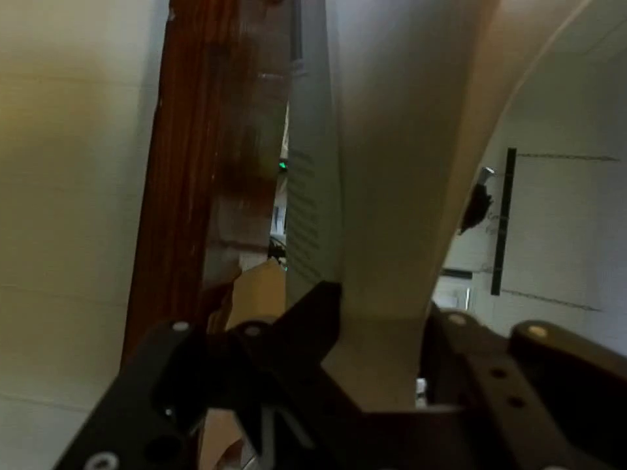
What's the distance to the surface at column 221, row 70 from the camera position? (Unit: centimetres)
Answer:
About 27.9 centimetres.
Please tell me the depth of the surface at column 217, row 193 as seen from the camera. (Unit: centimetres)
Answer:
About 29.0 centimetres.
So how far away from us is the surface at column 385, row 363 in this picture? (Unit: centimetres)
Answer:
About 14.9 centimetres.
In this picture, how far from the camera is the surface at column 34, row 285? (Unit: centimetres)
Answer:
About 35.1 centimetres.
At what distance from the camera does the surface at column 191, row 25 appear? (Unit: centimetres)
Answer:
About 27.6 centimetres.
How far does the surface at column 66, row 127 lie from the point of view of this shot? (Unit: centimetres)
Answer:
About 35.4 centimetres.
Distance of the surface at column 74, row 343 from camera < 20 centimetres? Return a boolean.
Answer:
False
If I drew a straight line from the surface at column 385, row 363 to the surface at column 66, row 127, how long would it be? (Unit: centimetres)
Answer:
About 31.8 centimetres.
